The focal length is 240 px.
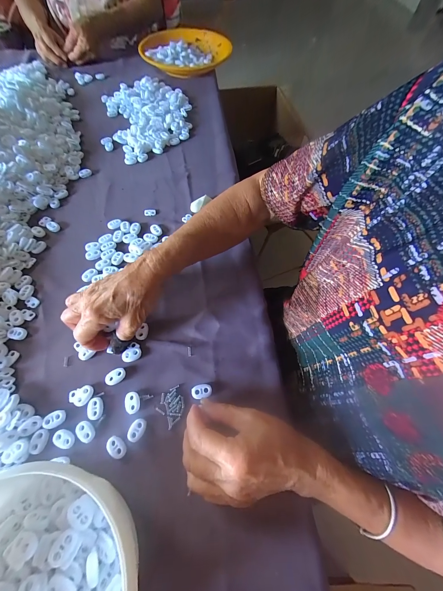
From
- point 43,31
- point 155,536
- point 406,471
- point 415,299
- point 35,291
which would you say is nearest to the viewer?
point 415,299

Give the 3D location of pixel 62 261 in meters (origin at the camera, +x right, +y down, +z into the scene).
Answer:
(-0.234, -0.050, 0.353)

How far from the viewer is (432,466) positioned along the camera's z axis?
179 millimetres

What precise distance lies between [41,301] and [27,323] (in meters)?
0.033

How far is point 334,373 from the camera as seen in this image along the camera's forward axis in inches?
10.03

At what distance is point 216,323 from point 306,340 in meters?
0.114

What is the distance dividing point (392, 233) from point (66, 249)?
16.25 inches

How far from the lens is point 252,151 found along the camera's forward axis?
67.1 centimetres

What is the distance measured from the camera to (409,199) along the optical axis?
0.591ft

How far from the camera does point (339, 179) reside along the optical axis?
0.228 m

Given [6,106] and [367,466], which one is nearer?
[367,466]

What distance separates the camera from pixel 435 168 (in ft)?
0.562

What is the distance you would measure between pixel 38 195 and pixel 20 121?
7.68 inches

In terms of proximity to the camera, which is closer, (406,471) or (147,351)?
(406,471)

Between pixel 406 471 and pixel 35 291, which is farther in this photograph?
pixel 35 291

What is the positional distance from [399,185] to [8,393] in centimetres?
43.1

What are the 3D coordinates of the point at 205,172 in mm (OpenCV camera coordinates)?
(-32, -242, 476)

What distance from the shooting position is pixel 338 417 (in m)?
0.245

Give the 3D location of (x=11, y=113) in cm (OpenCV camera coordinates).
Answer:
(-40.0, -34.6, 45.9)

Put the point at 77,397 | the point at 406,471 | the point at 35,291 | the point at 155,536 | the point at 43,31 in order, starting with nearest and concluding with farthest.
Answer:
the point at 406,471 < the point at 155,536 < the point at 77,397 < the point at 35,291 < the point at 43,31

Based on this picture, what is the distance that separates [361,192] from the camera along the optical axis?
0.219m

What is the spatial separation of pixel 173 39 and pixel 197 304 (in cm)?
75.7

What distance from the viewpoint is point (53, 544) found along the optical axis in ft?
0.630
